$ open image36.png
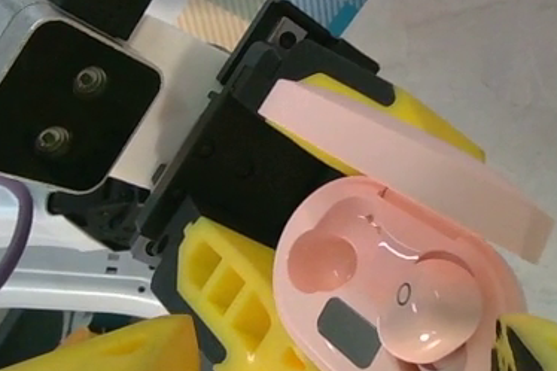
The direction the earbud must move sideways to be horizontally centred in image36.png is left.
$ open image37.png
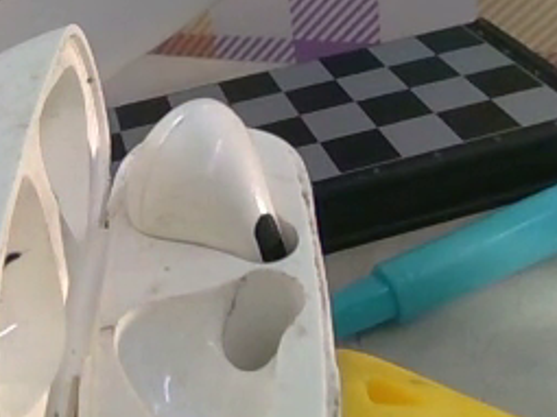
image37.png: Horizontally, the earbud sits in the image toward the left.
